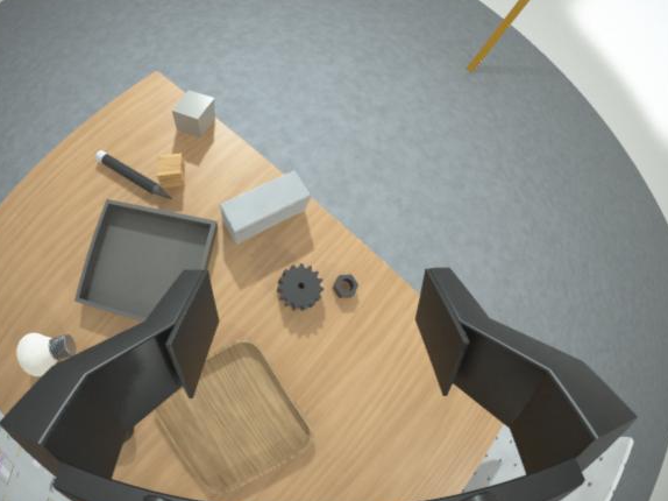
Taking depth into account, what's the distance between the bulb at pixel <43, 352> and the block at pixel <264, 206>? Tell me briefly. Approximately 30.8 cm.
distance the tray at pixel <235, 420> and the marker at pixel <130, 174>
Answer in a sentence. It comes to 32.5 cm.
Tell me if pixel <278, 368> is beyond 50 cm from the camera. no
how far past the tray at pixel <235, 420> is the nut at pixel <349, 281>, depth-wise
Tell me briefly. Approximately 7.8 cm.
how much deeper in the frame is the marker at pixel <130, 174> than the bulb at pixel <43, 352>
Tell me briefly. Roughly 11.1 cm.
Estimate the camera's range to the gear at pixel <305, 282>. Tell me briefly. Somewhere near 35.1 cm.
Find the depth of the block at pixel <264, 206>. Answer in a sentence. The block at pixel <264, 206> sits about 34.4 cm away.
